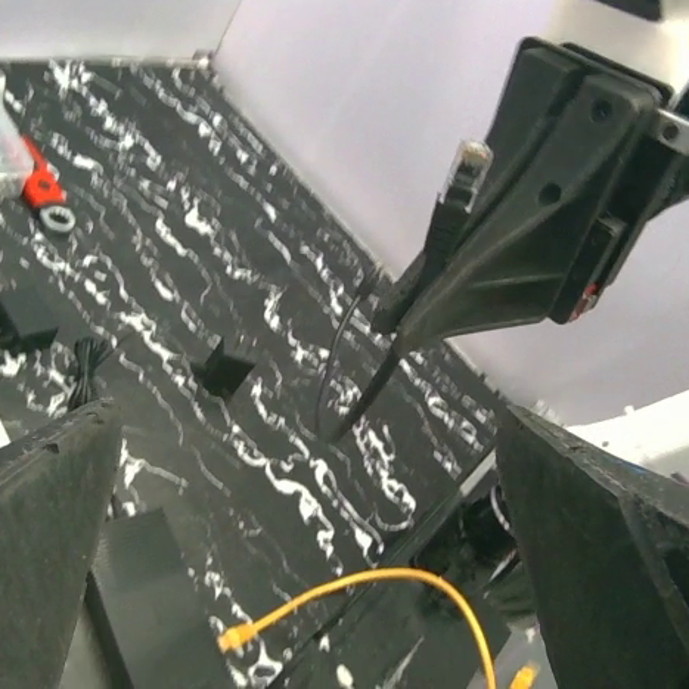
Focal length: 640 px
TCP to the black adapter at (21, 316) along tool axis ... 26.3 cm
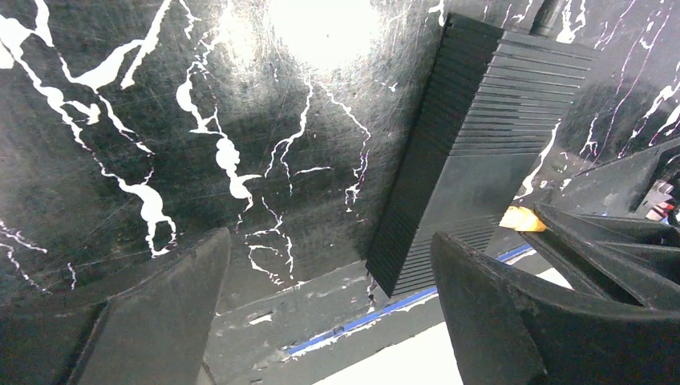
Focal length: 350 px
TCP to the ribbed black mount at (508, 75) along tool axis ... 3.7 cm
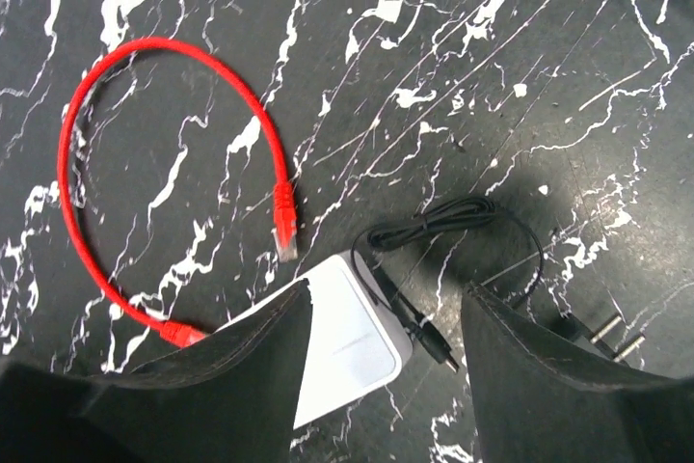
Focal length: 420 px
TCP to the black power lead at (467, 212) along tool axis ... 5.8 cm
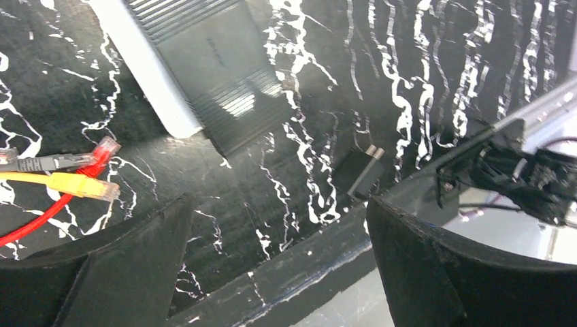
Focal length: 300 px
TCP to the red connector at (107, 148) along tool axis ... 6.6 cm
